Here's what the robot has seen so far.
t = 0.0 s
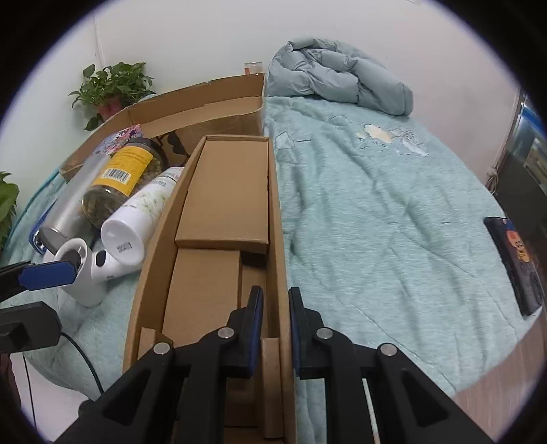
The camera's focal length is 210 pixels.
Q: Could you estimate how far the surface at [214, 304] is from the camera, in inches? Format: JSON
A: {"estimate_in": 4.7}
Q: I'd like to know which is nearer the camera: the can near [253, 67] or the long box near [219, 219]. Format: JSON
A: {"estimate": "long box"}
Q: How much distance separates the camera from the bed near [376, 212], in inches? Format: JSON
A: {"estimate_in": 8.1}
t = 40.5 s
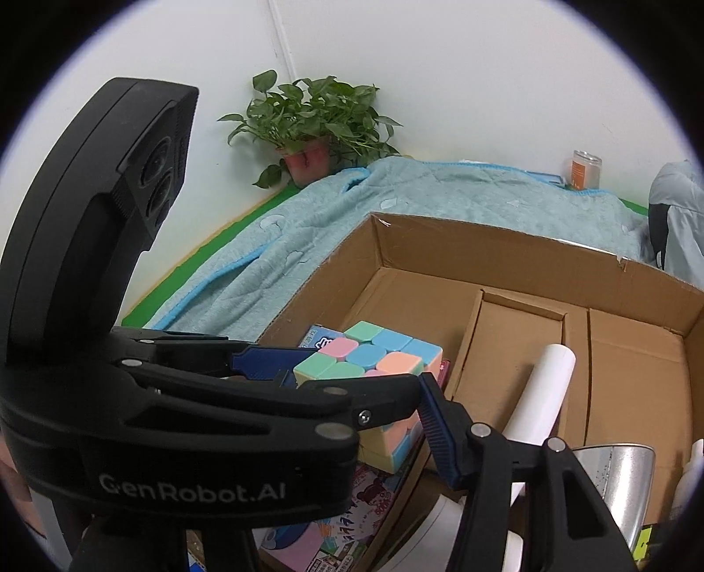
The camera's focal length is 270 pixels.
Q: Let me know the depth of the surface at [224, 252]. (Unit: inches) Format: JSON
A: {"estimate_in": 14.9}
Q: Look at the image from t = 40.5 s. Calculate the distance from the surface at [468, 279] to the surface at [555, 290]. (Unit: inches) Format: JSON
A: {"estimate_in": 3.7}
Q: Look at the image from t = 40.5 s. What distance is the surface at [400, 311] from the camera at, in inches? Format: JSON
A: {"estimate_in": 10.1}
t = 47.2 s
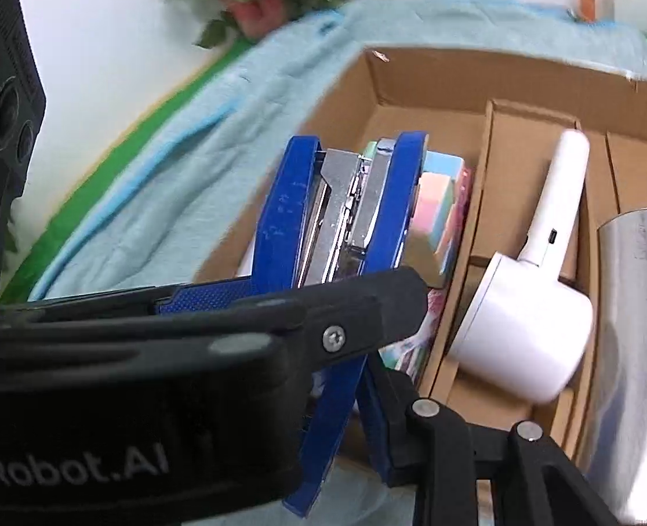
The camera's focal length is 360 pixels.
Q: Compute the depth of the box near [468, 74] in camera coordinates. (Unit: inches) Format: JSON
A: {"estimate_in": 10.8}
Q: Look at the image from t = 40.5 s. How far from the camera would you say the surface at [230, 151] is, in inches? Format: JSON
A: {"estimate_in": 21.9}
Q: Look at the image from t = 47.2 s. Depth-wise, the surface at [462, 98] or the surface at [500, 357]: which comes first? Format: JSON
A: {"estimate": "surface at [500, 357]"}
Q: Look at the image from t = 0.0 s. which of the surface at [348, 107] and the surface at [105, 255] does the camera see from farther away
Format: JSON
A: {"estimate": "surface at [348, 107]"}
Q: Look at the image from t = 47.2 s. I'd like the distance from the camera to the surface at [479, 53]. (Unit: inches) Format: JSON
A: {"estimate_in": 10.0}
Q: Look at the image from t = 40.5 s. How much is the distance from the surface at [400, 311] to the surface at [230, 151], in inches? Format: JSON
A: {"estimate_in": 24.3}
